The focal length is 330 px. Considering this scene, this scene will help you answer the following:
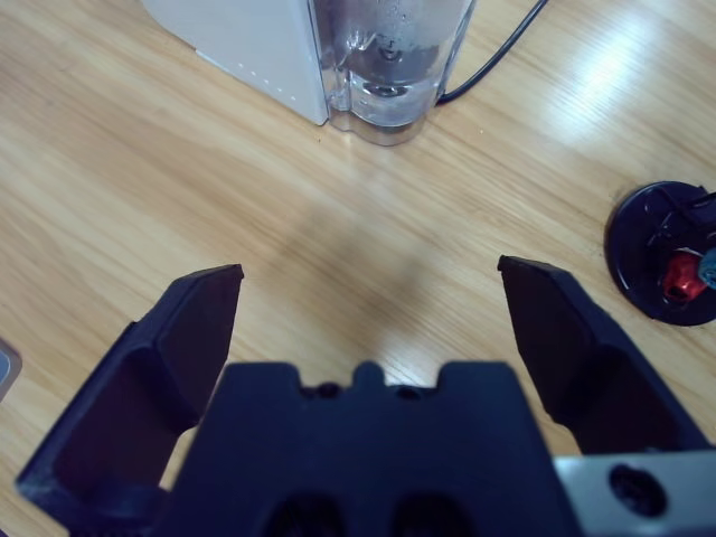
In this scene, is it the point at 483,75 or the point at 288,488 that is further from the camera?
the point at 483,75

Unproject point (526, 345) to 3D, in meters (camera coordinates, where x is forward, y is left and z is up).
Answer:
(0.106, -0.051, -0.019)

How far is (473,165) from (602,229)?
0.111 metres

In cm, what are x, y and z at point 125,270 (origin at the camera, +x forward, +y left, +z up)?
(24.7, 18.0, 1.0)

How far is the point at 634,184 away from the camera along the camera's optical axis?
26.0 centimetres

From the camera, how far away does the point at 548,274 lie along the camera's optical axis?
0.313 ft

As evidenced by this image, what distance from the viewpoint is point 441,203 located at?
257mm

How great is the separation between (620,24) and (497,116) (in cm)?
15.0

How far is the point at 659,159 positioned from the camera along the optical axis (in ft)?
0.863

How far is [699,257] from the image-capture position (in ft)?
0.676

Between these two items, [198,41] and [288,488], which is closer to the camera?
[288,488]

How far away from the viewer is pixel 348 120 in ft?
0.811

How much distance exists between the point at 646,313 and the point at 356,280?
0.215 metres

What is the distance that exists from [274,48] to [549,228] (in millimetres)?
228

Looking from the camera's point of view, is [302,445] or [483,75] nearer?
[302,445]

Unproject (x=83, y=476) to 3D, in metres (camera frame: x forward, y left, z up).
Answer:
(0.057, 0.050, -0.034)

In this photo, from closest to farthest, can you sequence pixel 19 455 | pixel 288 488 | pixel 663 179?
pixel 288 488 → pixel 19 455 → pixel 663 179

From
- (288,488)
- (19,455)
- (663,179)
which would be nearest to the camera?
(288,488)

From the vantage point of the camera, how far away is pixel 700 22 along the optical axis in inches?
11.08

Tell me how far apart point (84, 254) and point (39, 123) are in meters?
0.124

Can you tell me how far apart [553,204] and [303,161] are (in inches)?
7.75

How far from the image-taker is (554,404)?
8.9cm

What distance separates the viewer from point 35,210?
25.2cm
